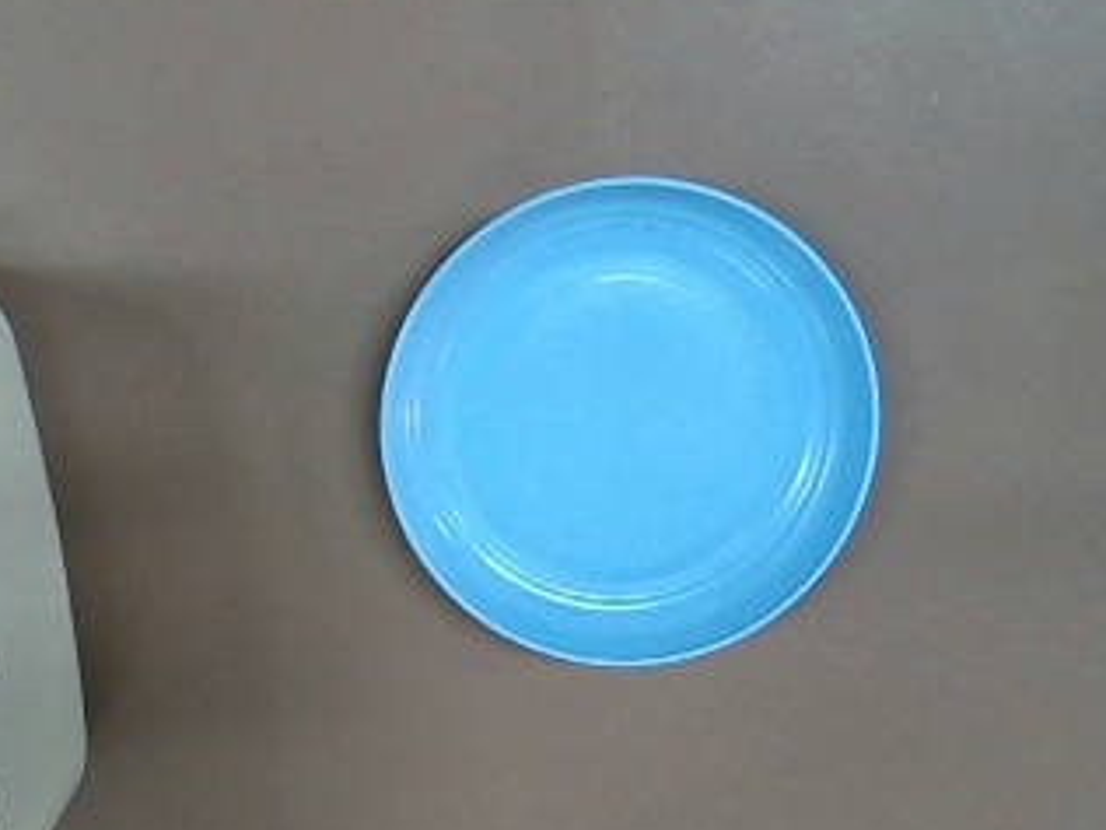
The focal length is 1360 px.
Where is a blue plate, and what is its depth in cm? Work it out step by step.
Position in the image: (635, 422)
Endpoints: (379, 422), (880, 422)
Span in the image = 880 − 379 = 501 px
True span ≈ 20.2 cm
Distance = focal length × true span / span in the image = 1360 × 20.2 / 501 = 54.8 cm
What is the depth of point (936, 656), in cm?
58.0
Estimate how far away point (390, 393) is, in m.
0.55
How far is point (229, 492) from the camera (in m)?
0.58
